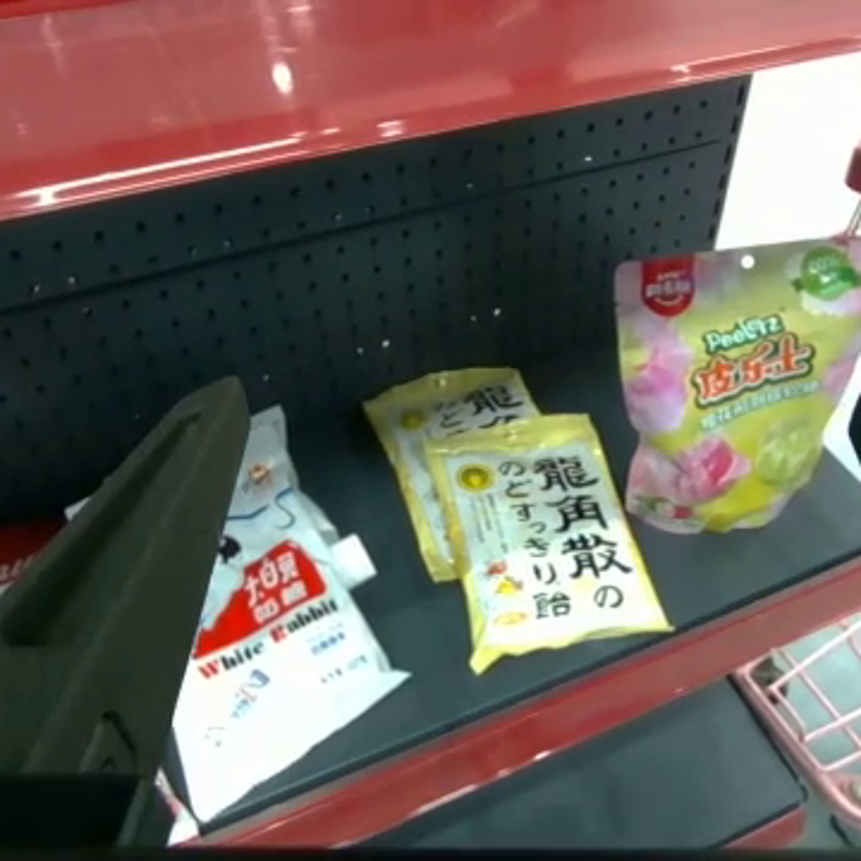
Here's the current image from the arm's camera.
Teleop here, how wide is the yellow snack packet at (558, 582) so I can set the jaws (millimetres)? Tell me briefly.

120 millimeters

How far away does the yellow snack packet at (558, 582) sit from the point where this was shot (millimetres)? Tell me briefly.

Approximately 508 millimeters.

